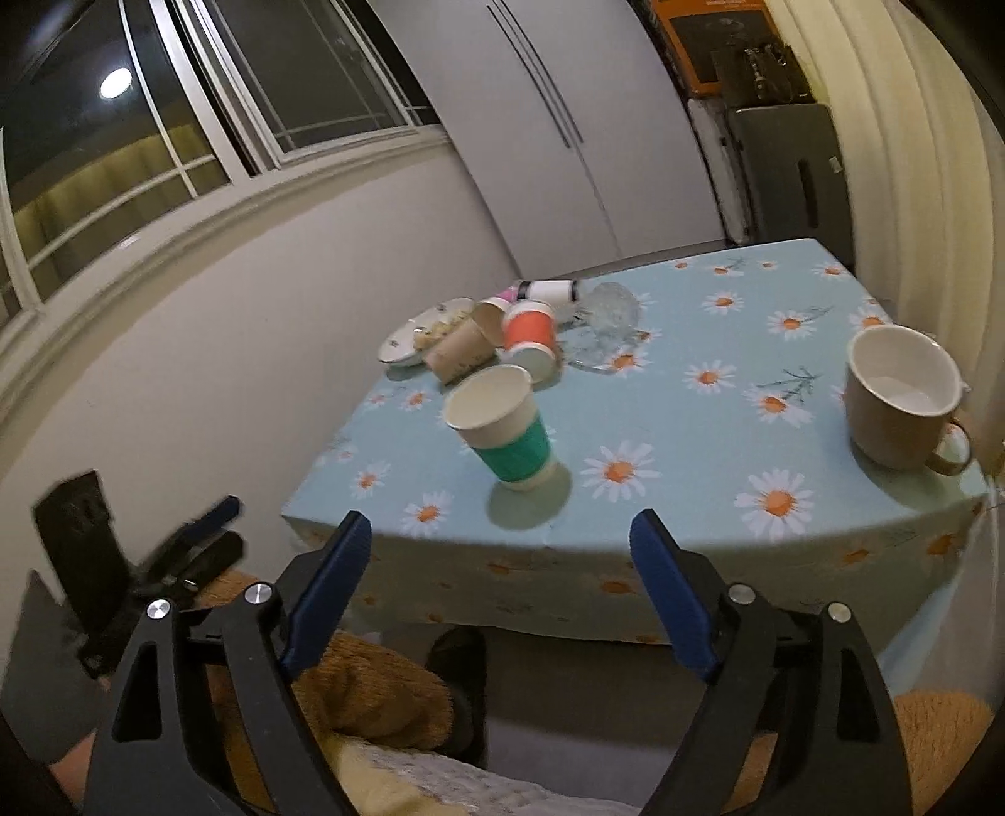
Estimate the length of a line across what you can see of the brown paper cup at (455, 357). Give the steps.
Real size ≈ 8.6 cm
Opposite edges: (436, 374), (483, 334)
Size in the image = √((483 − 436)² + (374 − 334)²) = 62 px
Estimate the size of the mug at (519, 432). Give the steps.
Real size ≈ 10.9 cm
Opposite edges: (468, 378), (555, 470)
Size in the image = √((555 − 468)² + (470 − 378)²) = 127 px
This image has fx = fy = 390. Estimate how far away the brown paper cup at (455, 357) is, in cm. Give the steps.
Depth = focal length × real size ÷ size in the image = 390 × 8.6 ÷ 62 = 54.1 cm
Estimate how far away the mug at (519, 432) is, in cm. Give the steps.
Depth = focal length × real size ÷ size in the image = 390 × 10.9 ÷ 127 = 33.5 cm
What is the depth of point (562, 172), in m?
1.415
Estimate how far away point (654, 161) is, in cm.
124.3
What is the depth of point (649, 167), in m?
1.270
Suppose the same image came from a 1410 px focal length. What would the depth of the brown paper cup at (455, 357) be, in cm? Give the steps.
Depth = focal length × real size ÷ size in the image = 1410 × 8.6 ÷ 62 = 195.6 cm
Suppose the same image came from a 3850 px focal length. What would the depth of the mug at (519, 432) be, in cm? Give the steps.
Depth = focal length × real size ÷ size in the image = 3850 × 10.9 ÷ 127 = 330.4 cm
